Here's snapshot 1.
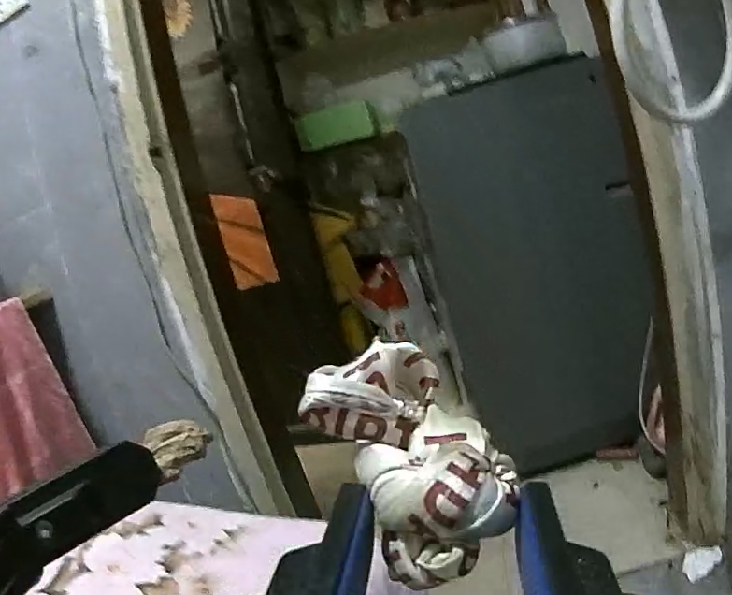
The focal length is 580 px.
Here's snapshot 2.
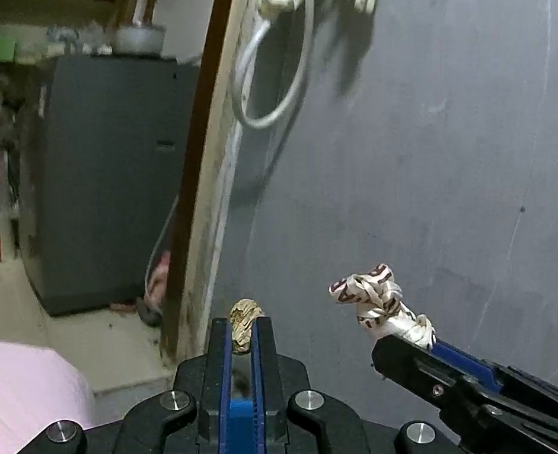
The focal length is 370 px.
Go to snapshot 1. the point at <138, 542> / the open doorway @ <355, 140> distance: 161 cm
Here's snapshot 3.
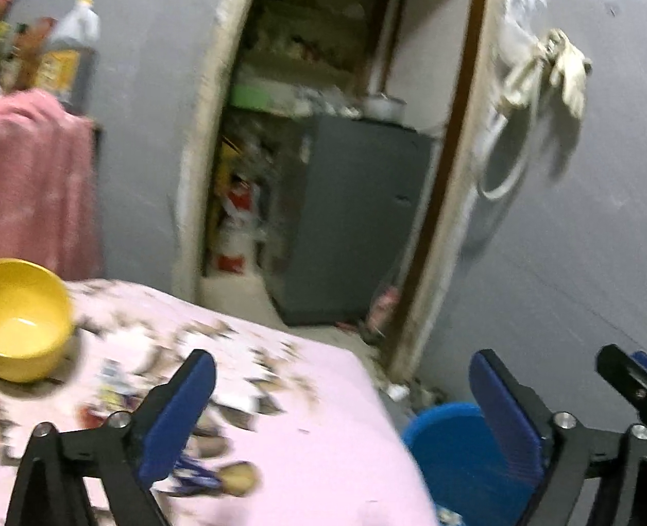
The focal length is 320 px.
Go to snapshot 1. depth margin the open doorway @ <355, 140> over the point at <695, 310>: 113 cm
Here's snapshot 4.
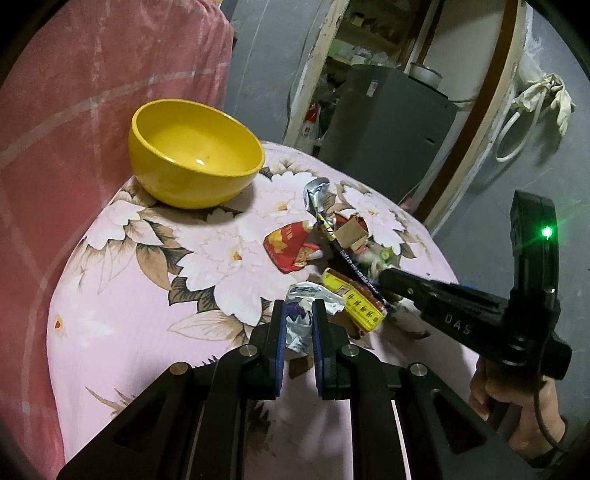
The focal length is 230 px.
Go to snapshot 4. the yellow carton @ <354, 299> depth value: 15 cm
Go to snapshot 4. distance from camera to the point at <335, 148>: 123 cm
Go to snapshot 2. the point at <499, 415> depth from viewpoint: 9 cm
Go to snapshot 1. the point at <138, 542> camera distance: 41 cm
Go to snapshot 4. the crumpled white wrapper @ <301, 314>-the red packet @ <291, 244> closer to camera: the crumpled white wrapper
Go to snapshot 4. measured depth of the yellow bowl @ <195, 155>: 23 cm
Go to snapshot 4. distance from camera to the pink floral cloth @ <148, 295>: 12 cm
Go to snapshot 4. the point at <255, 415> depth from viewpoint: 10 cm
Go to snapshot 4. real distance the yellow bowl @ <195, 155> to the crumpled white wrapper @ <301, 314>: 22 cm
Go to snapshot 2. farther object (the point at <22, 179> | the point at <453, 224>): the point at <22, 179>
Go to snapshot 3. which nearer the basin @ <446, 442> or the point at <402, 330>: the basin @ <446, 442>
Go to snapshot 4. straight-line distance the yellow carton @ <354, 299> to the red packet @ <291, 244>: 7 cm
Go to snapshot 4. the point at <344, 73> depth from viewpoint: 117 cm
